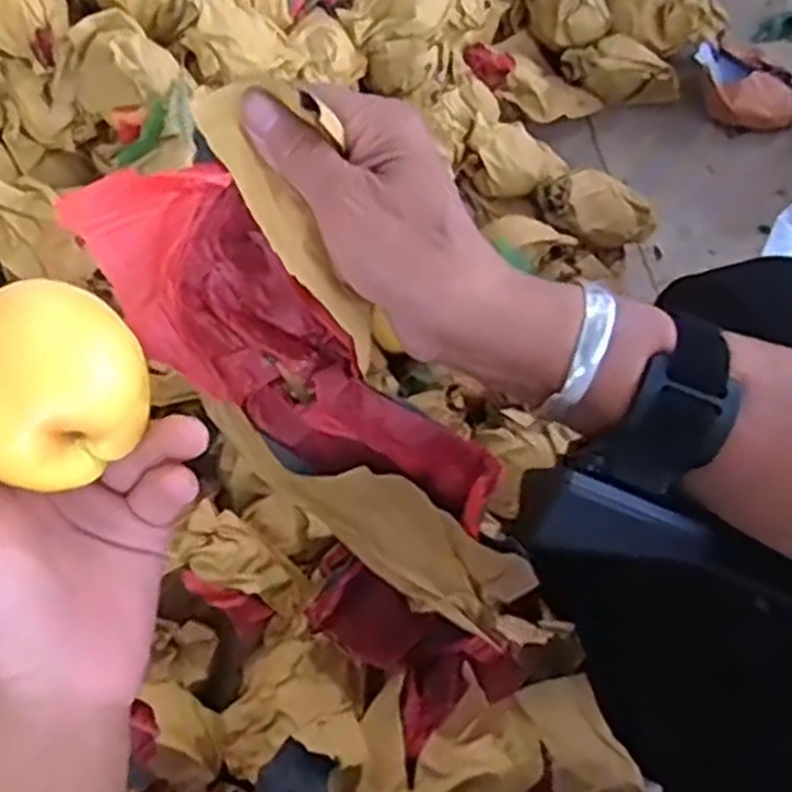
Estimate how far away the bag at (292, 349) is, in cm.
35.4
